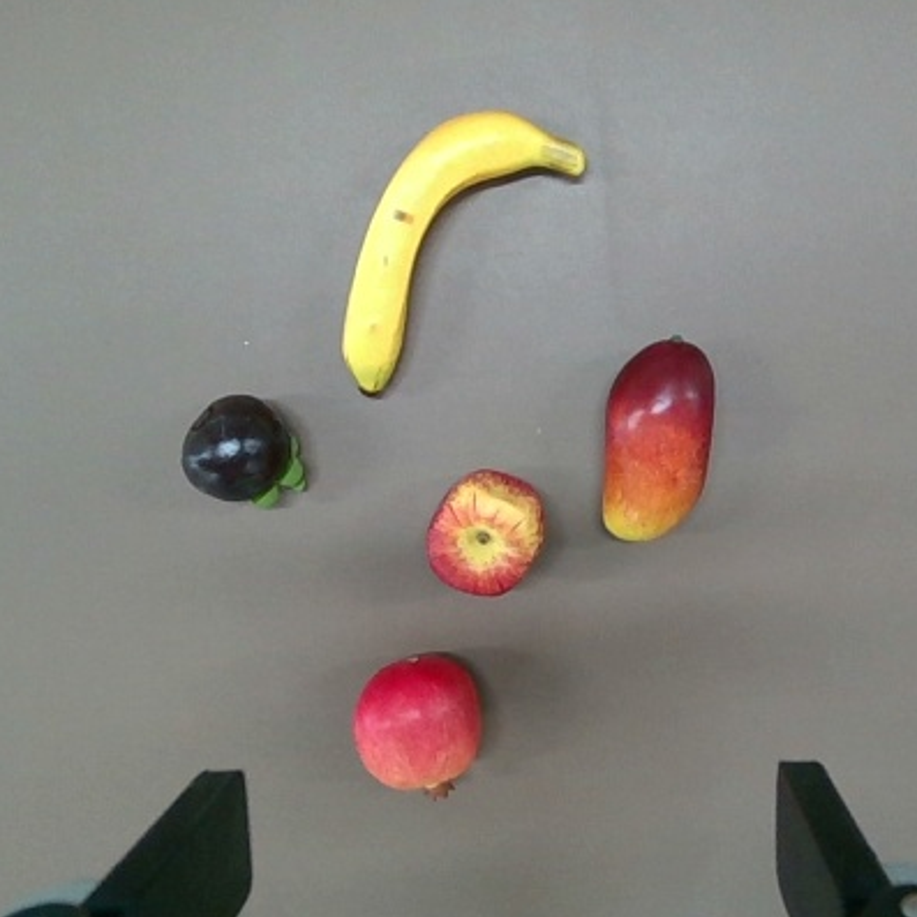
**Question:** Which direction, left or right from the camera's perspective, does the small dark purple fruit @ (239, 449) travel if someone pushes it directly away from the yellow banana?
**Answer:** Left.

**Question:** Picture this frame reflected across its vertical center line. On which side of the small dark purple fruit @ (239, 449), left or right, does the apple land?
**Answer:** Left.

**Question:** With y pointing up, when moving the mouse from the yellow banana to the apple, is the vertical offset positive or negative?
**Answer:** Negative.

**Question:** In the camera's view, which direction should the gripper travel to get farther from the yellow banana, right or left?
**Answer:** Right.

